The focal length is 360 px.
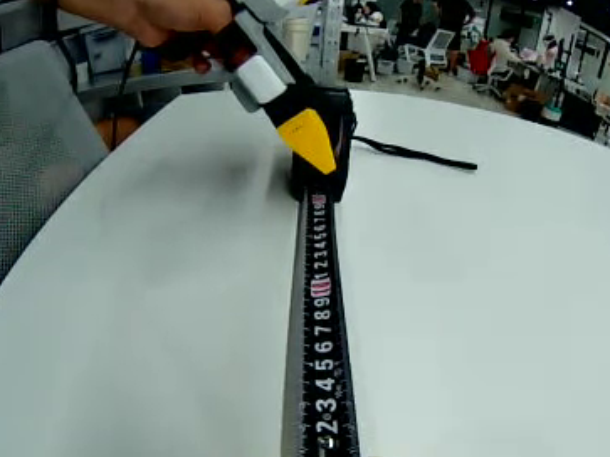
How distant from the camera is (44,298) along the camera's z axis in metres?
0.197

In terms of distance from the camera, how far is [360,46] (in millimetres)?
4047

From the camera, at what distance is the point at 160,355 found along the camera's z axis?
0.167 metres

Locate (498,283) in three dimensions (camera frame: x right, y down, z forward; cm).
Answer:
(13.2, 3.3, 21.7)

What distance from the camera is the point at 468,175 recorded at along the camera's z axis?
1.158 ft

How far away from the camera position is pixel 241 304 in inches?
7.76

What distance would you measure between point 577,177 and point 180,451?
56.6 cm

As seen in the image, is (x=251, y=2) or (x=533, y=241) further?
(x=533, y=241)

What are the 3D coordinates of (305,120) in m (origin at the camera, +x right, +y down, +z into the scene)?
(-0.001, -0.075, 0.239)

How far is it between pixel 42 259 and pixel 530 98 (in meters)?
4.824

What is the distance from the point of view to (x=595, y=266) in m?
0.240

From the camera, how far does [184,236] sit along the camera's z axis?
250mm

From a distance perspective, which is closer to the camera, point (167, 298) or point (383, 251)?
point (167, 298)

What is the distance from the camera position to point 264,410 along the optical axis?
144mm

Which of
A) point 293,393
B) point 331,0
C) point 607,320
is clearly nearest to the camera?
point 293,393

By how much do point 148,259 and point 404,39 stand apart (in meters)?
4.966

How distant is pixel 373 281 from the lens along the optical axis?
21.4cm

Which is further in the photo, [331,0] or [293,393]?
[331,0]

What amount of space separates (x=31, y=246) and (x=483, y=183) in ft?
1.438

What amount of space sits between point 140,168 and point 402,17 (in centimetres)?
526.6

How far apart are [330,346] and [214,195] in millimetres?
187

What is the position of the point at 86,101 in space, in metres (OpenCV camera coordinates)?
(-0.774, -0.487, 1.044)

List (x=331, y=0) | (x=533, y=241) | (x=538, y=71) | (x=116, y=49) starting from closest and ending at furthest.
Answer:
1. (x=533, y=241)
2. (x=331, y=0)
3. (x=116, y=49)
4. (x=538, y=71)
